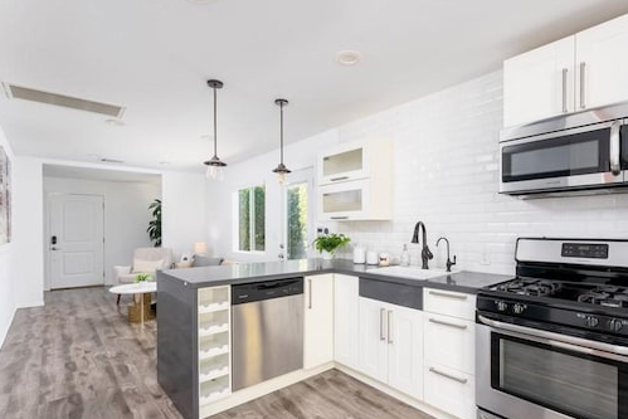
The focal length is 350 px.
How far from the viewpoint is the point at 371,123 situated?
3.64 metres

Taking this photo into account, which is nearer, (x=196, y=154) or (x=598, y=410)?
(x=598, y=410)

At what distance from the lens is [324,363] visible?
2972 millimetres

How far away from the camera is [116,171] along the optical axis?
6920 millimetres

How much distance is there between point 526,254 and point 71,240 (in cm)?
857

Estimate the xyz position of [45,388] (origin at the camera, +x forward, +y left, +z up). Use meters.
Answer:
(2.90, 2.14, -1.44)

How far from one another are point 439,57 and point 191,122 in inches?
108

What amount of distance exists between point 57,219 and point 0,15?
6.77m

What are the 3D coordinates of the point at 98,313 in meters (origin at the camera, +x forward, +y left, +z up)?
(5.39, 3.20, -1.58)

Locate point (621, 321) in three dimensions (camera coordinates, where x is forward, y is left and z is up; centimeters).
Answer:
(140, -134, -49)

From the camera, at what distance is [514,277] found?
2.33 m

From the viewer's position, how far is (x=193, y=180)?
7491mm

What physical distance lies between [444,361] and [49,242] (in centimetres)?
827

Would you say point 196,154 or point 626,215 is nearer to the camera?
point 626,215

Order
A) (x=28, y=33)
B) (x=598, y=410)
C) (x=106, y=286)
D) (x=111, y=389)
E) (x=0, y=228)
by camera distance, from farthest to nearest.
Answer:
(x=106, y=286) → (x=0, y=228) → (x=111, y=389) → (x=28, y=33) → (x=598, y=410)

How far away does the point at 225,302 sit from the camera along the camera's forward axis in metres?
2.42

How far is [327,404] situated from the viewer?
249 centimetres

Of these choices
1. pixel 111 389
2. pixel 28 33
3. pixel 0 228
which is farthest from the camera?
pixel 0 228

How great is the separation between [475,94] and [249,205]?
4.21 m

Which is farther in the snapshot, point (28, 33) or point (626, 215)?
point (28, 33)

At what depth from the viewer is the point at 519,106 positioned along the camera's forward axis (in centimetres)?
210

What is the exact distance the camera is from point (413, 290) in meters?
2.36

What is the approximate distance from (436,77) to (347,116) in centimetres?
118
